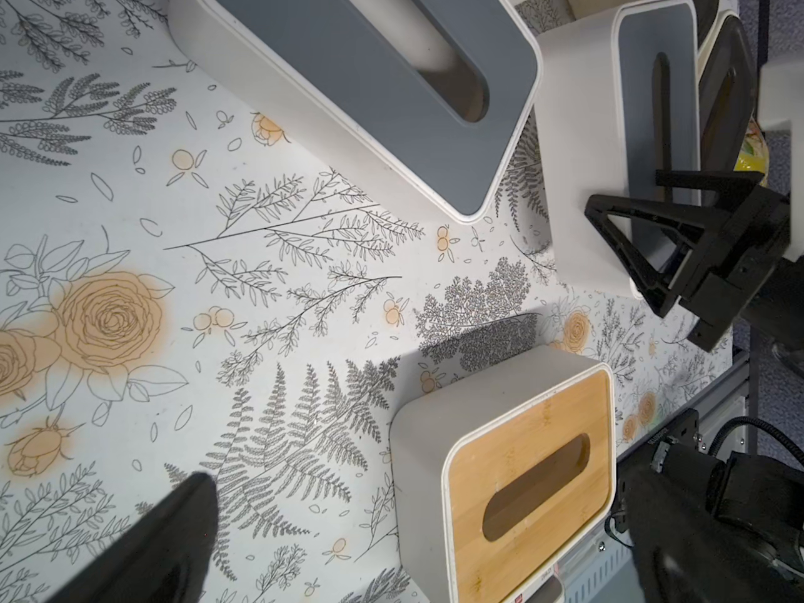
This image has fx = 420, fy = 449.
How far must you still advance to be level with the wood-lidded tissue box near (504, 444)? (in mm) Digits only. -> 124
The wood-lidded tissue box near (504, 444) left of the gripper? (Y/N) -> N
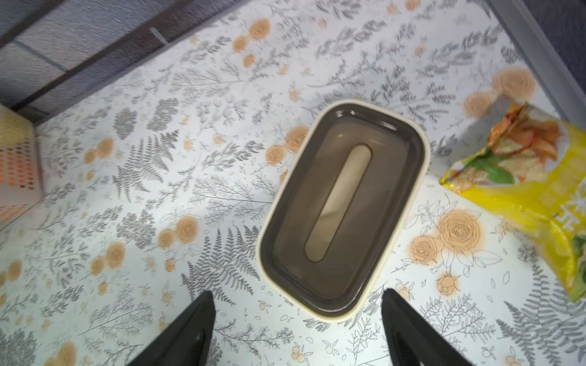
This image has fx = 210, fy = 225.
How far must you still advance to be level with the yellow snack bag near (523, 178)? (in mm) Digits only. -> 104
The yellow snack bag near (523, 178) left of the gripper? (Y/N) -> N
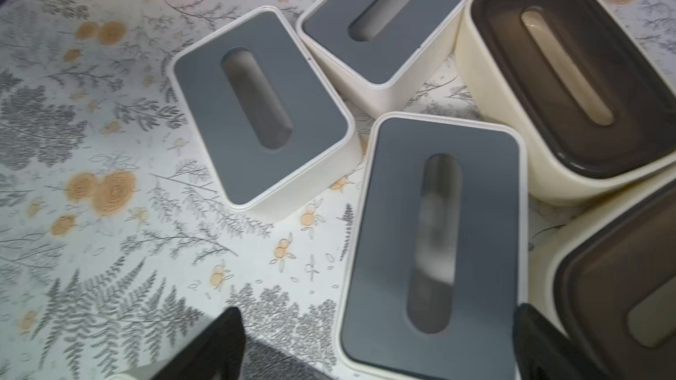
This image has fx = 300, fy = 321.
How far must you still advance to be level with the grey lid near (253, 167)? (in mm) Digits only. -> 155
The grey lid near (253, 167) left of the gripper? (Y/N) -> Y
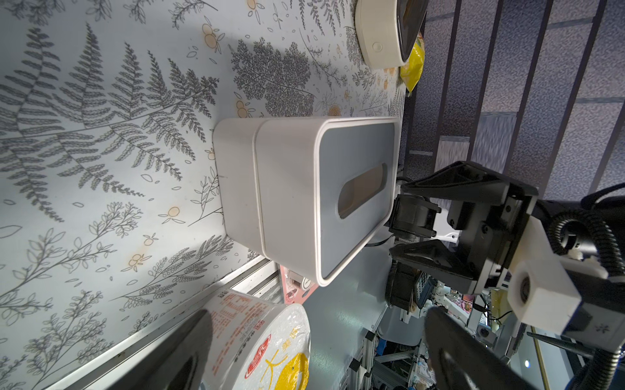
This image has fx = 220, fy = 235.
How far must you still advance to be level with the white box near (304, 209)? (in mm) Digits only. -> 70
